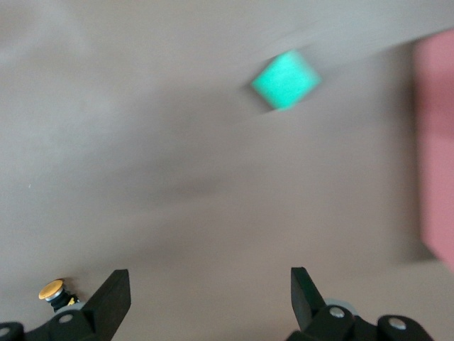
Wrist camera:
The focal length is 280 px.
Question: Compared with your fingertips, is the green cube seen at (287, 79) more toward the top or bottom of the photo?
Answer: Top.

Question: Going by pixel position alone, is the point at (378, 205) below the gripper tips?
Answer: Nope.

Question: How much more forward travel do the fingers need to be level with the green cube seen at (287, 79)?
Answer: Roughly 16.4 centimeters.

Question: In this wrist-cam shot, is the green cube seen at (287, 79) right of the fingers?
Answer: yep

